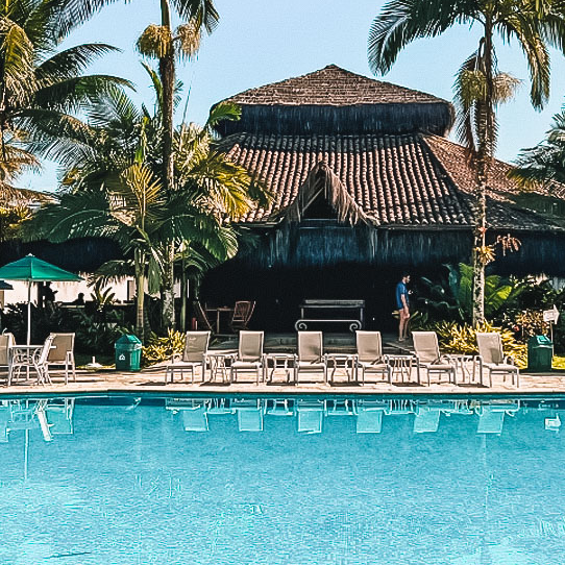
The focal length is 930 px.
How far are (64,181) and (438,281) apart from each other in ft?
31.0

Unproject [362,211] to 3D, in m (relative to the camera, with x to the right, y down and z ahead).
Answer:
(1.91, -1.71, 22.18)

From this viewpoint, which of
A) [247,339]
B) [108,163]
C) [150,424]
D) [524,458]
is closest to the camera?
[524,458]

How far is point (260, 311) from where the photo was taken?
2498cm

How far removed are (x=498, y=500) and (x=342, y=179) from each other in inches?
682

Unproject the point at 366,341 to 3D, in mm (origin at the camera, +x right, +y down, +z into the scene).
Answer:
(1471, 1030, 16268)

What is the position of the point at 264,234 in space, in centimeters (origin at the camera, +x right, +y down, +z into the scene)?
(-44, -118, 2261)

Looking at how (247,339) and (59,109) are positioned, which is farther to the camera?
(59,109)

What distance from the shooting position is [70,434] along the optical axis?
12.6 m

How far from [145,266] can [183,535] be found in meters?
11.5

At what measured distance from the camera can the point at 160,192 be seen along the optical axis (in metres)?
19.1

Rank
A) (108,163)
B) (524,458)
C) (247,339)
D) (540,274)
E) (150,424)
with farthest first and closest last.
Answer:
(540,274) > (108,163) > (247,339) > (150,424) > (524,458)

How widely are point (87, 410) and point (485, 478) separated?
661cm

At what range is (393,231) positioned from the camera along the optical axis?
22460 mm

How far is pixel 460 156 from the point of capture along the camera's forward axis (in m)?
28.9

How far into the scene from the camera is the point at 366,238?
70.7ft

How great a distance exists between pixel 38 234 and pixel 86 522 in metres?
10.6

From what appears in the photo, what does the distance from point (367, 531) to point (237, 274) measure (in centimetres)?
1689

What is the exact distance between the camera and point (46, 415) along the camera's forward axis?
1392cm

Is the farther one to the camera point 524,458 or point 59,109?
point 59,109

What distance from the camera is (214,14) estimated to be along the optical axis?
20.4m

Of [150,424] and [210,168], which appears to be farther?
[210,168]

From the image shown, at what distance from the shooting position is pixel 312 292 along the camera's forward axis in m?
24.9
